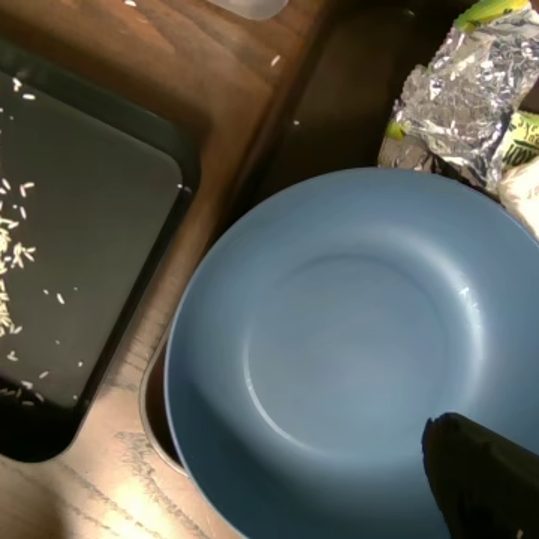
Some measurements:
In the direction the gripper is pointing, how far off is the black tray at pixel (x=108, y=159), in inches? Answer in JSON. -> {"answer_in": 7.9}
The black tray is to the right of the end effector, true? Answer in JSON. -> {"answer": false}
How far forward until the jaws are level with the blue plate at pixel (x=378, y=315), in inches? Answer in JSON. -> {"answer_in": 6.6}
